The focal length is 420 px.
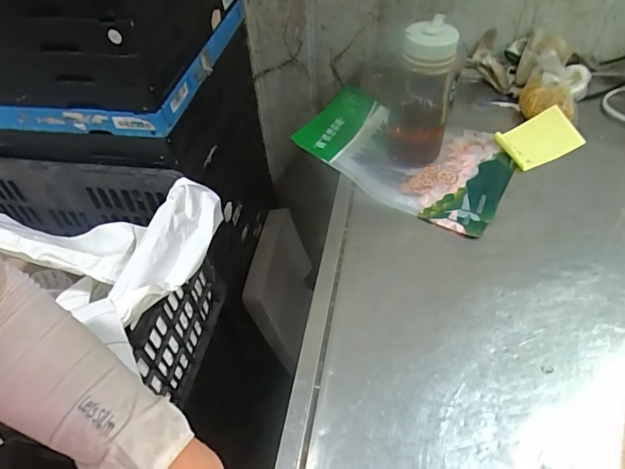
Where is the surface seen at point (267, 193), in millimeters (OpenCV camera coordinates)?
(-116, -105, 1084)

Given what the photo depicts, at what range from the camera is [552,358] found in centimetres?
43.3

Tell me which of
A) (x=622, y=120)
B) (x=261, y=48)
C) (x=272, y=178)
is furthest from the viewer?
(x=272, y=178)

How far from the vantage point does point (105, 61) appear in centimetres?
49.2

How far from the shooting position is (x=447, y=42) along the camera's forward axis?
0.50 metres

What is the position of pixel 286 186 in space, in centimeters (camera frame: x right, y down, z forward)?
(-6.8, -12.6, 112.2)

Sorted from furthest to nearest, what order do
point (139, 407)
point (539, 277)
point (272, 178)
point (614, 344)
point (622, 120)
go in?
point (272, 178) > point (622, 120) > point (539, 277) > point (614, 344) > point (139, 407)

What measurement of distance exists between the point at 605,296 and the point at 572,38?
1.679 feet

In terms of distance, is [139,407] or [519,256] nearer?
[139,407]

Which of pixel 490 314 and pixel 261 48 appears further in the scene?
pixel 261 48

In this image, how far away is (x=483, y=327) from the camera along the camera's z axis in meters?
0.46

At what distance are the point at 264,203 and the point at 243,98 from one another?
1.088 feet

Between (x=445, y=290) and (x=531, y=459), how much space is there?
0.598 feet

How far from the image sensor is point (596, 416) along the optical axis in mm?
395

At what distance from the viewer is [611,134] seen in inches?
26.24

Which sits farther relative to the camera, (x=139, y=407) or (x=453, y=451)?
(x=453, y=451)

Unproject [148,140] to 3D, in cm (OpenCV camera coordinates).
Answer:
(-22.4, -12.8, 57.8)

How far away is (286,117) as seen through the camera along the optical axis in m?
0.97

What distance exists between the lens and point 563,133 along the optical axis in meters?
0.64

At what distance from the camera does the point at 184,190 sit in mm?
559

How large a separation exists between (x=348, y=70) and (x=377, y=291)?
0.55 m

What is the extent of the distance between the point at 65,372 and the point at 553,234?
1.821ft

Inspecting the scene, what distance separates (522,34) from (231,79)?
0.51 meters
